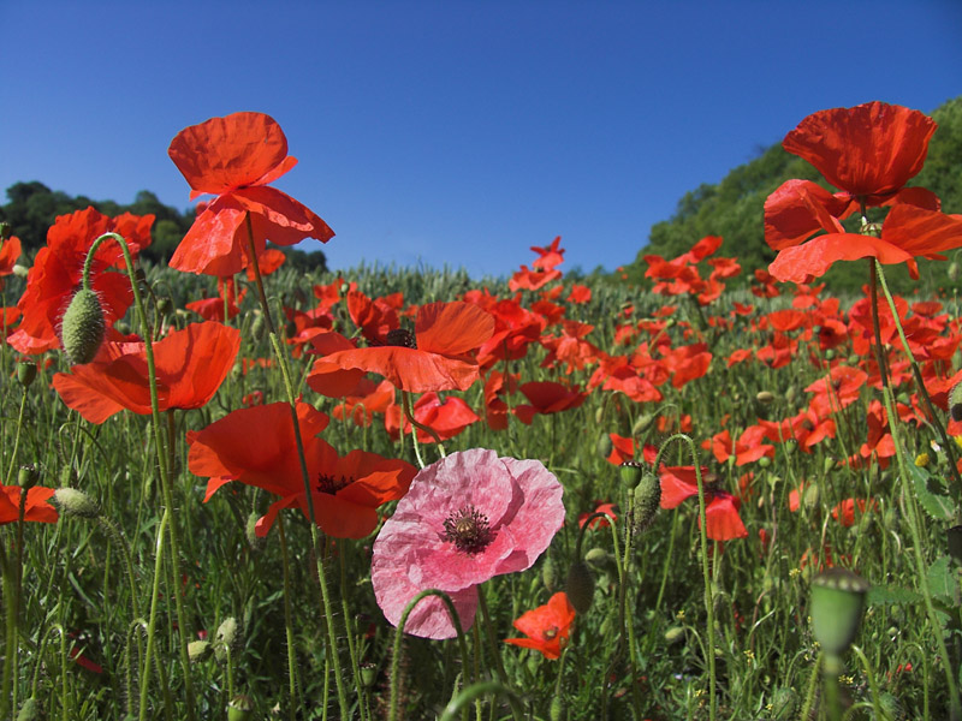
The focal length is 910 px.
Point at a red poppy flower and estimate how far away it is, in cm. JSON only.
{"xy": [279, 468], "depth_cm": 27.8}
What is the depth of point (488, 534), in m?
0.266
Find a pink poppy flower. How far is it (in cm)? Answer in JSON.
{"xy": [463, 535], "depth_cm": 26.3}
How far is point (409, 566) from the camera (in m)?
0.257
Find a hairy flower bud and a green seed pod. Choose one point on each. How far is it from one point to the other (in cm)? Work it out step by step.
Hairy flower bud: at (83, 327), depth ≈ 26.0 cm
Green seed pod: at (837, 608), depth ≈ 17.4 cm
Offset in the image plane ≈ 19.0 cm
Depth offset = 26.0 - 17.4 = 8.6 cm
Straight-line distance = √(offset in the image plane² + depth offset²) = √(19.0² + 8.6²) = 20.9 cm
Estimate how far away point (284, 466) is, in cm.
27.8
